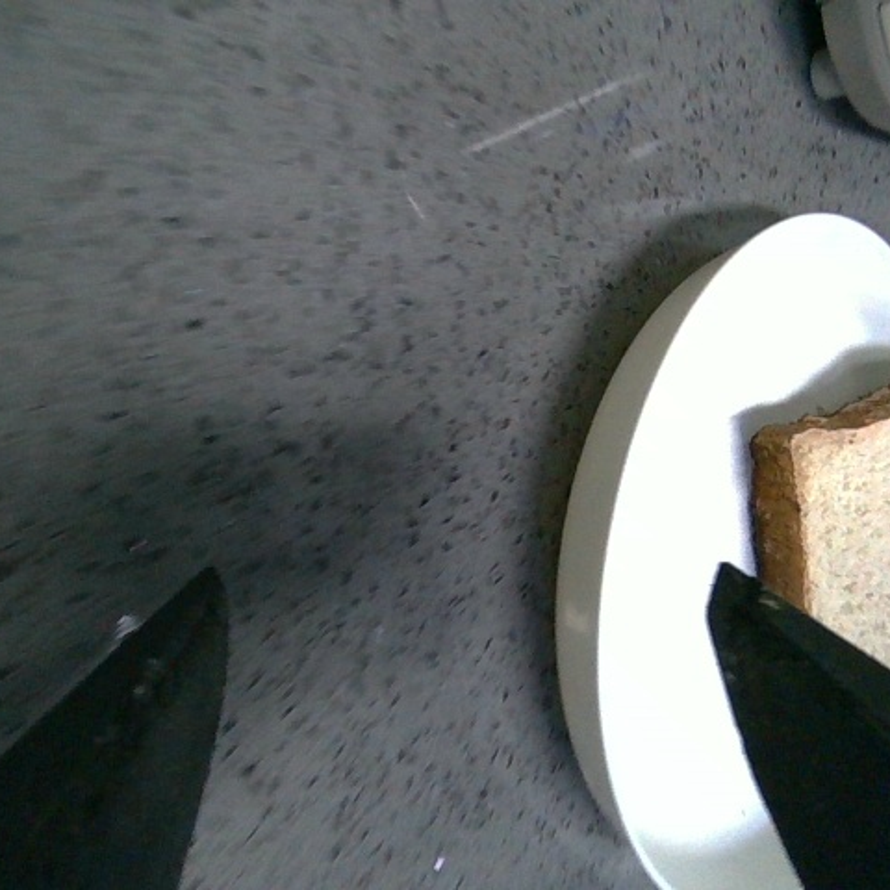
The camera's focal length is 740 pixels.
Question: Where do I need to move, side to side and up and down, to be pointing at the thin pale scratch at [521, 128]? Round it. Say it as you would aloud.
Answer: right: two centimetres, then up: five centimetres

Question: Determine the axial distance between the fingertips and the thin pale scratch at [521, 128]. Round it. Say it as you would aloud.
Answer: nine centimetres

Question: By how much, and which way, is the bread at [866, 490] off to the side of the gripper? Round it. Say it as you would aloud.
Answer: right: twelve centimetres

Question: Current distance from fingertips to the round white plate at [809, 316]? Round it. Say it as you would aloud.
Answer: seventeen centimetres

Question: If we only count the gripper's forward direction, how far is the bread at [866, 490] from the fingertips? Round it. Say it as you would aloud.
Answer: nine centimetres

